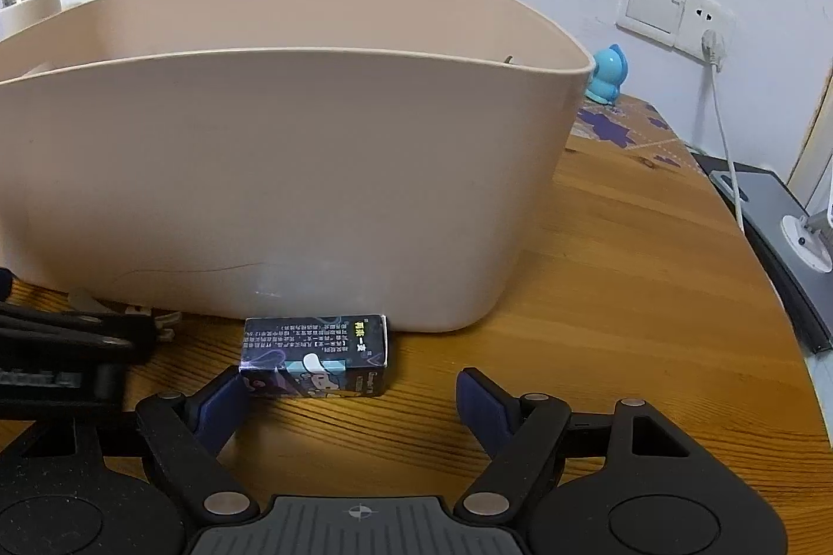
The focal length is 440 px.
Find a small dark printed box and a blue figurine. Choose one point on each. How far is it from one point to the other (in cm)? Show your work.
Small dark printed box: pixel (288, 355), depth ~ 14.3 cm
Blue figurine: pixel (609, 74), depth ~ 39.7 cm
Offset in the image plane ~ 38.8 cm
Depth offset = 39.7 - 14.3 = 25.4 cm
Straight-line distance = sqrt(offset in the image plane**2 + depth offset**2) = sqrt(38.8**2 + 25.4**2) = 46.4 cm
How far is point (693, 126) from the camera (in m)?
0.47
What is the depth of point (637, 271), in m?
0.22
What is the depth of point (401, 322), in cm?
17.1
